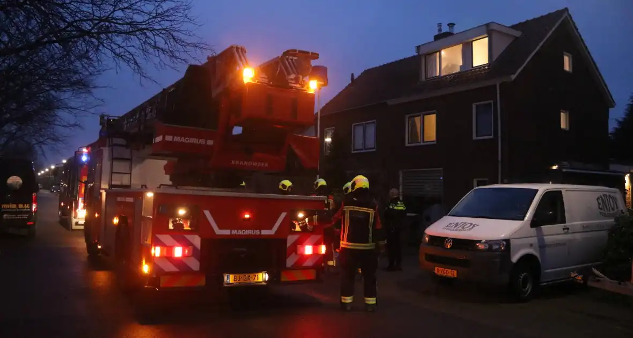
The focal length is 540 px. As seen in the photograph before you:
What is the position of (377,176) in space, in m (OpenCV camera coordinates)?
(2.42, 0.29, 21.31)

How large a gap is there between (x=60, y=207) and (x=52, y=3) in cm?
1703

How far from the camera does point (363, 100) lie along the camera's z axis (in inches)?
948

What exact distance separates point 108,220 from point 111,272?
5.07 feet

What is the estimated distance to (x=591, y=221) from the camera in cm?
980

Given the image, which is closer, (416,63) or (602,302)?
(602,302)

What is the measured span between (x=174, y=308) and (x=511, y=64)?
14877 mm

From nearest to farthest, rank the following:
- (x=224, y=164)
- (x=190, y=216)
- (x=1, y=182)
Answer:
1. (x=190, y=216)
2. (x=224, y=164)
3. (x=1, y=182)

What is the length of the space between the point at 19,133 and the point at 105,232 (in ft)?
73.4

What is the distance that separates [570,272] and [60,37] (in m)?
9.48

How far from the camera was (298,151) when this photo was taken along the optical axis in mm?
8695

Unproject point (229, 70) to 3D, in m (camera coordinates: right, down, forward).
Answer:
(-1.29, -1.46, 7.93)

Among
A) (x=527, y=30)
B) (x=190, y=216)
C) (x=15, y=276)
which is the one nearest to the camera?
(x=190, y=216)

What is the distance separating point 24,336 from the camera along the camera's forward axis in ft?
19.8

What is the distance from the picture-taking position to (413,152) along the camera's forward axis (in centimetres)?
2114

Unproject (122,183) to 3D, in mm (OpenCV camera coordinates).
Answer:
(-3788, 278, 10469)

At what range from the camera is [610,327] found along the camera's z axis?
7238mm

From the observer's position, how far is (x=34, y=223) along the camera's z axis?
55.5 feet

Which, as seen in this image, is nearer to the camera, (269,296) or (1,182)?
(269,296)

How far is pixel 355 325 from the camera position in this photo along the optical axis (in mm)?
6832

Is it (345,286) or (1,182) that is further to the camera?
(1,182)

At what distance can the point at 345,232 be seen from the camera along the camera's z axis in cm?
762

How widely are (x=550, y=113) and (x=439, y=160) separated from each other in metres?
4.30
